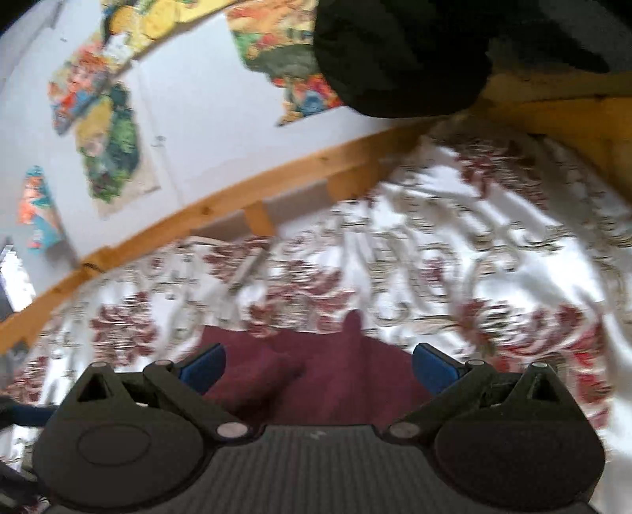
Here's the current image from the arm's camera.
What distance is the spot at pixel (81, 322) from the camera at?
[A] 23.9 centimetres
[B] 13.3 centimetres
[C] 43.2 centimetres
C
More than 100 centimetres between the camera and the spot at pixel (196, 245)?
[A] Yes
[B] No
B
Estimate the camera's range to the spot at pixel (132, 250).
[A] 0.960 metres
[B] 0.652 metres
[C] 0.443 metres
B
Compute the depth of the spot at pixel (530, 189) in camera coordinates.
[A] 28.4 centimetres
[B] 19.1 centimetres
A
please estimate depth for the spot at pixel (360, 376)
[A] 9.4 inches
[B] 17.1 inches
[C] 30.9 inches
A
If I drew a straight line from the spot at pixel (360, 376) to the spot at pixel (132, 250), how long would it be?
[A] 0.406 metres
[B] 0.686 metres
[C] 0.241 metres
B
